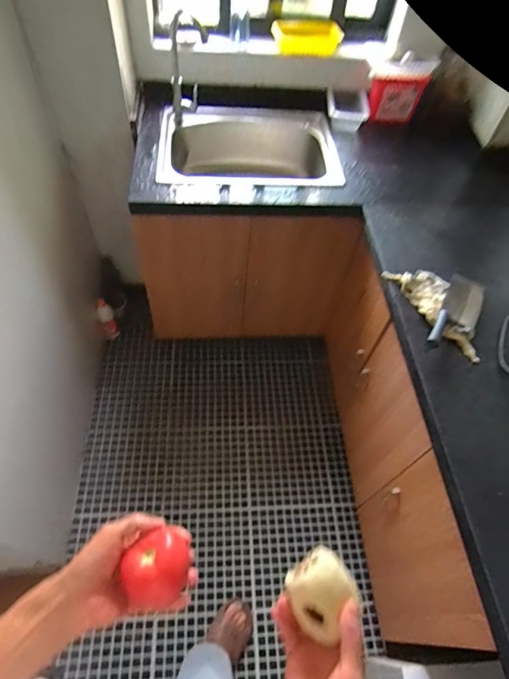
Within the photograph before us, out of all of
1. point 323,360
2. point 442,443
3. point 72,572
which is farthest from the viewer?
point 323,360

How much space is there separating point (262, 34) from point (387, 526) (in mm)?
1501

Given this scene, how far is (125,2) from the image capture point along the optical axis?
1.149 metres

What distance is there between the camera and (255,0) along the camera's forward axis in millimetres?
1187

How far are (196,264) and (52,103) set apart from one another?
589mm

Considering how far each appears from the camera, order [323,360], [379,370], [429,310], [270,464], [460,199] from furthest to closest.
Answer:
[323,360] > [270,464] > [460,199] > [379,370] > [429,310]

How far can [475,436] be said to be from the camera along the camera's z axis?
2.560 feet

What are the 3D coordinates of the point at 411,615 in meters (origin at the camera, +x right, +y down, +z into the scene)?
(0.369, 0.651, 0.969)

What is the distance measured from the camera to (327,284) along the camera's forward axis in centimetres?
143.9

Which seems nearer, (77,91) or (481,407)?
(481,407)

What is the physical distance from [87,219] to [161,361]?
1.967ft

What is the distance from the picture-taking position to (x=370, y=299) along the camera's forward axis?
1160 millimetres

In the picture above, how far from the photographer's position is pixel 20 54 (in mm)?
1010

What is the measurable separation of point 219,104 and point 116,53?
35.4 centimetres

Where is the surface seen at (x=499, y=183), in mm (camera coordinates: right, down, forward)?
(742, -473, 1246)

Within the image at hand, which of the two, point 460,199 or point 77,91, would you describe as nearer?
point 77,91

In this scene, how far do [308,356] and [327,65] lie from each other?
102.3cm

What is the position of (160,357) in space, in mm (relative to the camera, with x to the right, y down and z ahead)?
(-385, 74, 1680)

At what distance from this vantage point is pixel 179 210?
111.8 cm

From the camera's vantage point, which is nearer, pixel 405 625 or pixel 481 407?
pixel 481 407

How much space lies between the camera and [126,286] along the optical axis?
1644mm

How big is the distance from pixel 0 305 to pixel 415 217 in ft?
3.655

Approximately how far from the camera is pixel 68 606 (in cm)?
41.3
